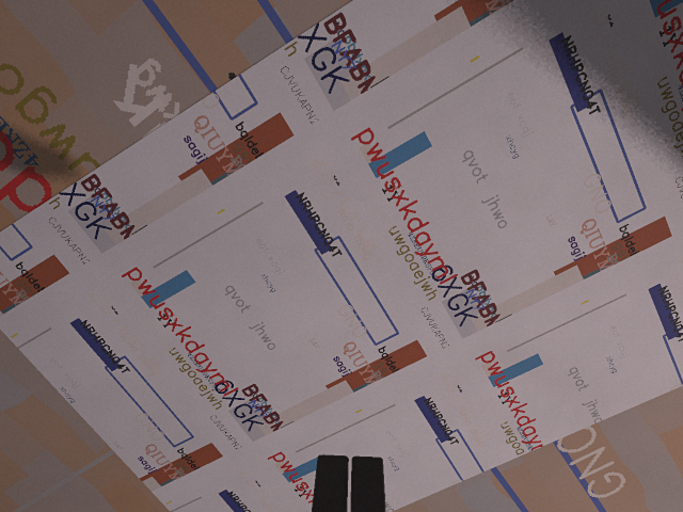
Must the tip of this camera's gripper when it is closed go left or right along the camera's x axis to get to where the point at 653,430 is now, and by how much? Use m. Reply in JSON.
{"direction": "right", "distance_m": 0.145}

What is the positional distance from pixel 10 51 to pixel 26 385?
0.14m

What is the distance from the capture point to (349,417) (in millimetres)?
217

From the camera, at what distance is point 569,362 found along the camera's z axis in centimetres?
20.7

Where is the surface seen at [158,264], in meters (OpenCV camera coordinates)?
(-0.075, 0.003, 0.192)

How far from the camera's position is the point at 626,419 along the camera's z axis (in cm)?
21.7

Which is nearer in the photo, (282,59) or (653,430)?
(282,59)

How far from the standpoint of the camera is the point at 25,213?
18.5 cm

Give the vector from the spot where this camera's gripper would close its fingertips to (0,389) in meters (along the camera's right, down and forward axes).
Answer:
(-0.158, 0.008, 0.096)

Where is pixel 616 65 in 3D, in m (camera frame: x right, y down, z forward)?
(0.098, -0.068, 0.166)

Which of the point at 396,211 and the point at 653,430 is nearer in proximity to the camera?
the point at 396,211

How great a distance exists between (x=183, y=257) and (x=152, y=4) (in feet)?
0.30

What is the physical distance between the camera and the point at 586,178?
7.07 inches

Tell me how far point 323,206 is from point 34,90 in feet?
0.37

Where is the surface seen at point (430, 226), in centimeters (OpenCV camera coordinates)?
(3.6, -1.2, 18.6)

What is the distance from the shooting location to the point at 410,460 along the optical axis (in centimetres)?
22.5

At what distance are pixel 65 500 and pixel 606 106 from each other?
30.3 centimetres

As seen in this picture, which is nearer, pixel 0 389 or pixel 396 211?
pixel 396 211

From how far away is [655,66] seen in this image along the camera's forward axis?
16.6 cm

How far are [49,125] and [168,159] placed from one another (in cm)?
4.5

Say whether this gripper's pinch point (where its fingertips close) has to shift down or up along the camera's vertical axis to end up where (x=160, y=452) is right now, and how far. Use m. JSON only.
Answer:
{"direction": "down", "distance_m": 0.042}

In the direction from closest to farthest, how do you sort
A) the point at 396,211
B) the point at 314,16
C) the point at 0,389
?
the point at 314,16
the point at 396,211
the point at 0,389

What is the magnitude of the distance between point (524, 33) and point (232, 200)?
0.401 feet

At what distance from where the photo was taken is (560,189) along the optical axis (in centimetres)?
18.1

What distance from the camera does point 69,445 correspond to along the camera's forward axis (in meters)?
0.22

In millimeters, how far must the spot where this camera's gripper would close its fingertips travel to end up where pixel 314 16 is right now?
143

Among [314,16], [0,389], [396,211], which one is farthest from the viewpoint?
[0,389]
